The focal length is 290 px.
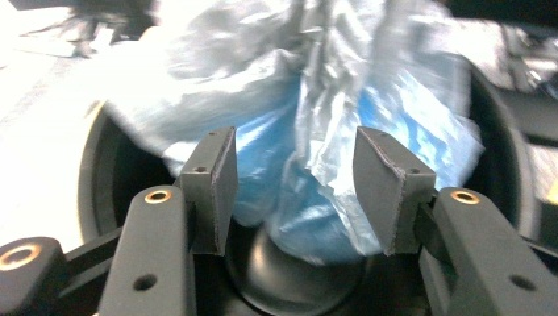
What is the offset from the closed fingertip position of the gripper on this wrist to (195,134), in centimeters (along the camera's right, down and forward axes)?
(-5.4, -0.9, 6.1)

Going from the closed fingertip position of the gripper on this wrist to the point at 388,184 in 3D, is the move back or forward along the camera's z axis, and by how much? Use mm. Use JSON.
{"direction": "back", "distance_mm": 21}

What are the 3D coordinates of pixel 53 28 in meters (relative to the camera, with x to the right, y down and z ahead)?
(-1.333, -0.767, 1.674)

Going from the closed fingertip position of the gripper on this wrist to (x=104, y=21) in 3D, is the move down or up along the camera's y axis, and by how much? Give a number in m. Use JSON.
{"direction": "up", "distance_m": 0.803}

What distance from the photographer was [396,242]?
0.087m

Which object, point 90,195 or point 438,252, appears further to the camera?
point 90,195

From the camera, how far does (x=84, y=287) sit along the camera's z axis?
6.6cm

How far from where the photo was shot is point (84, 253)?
0.071 m

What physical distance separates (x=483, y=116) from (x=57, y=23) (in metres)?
2.240

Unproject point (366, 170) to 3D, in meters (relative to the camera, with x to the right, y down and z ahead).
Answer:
(0.032, 0.005, 0.104)

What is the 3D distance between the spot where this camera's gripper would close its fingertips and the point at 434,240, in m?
0.056

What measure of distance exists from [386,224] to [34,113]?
177.8cm

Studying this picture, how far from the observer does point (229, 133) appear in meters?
0.112

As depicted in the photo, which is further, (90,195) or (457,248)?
(90,195)

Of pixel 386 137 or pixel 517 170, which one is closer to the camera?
pixel 386 137

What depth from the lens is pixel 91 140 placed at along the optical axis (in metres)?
0.168

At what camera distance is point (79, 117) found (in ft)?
4.425

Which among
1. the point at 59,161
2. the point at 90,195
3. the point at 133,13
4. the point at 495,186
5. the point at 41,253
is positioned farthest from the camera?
the point at 133,13

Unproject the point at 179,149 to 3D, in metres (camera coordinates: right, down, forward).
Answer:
(-0.059, -0.005, 0.170)

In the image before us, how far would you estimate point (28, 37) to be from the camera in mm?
1643

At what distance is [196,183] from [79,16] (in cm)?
219.3

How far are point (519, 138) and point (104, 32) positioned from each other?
1985mm

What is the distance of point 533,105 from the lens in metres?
0.441

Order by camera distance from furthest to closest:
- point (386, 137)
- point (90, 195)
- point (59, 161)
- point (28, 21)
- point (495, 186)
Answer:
point (28, 21)
point (59, 161)
point (495, 186)
point (90, 195)
point (386, 137)

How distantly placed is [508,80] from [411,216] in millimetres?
1688

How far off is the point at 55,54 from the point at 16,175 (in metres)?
0.756

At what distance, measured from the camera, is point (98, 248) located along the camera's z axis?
73 millimetres
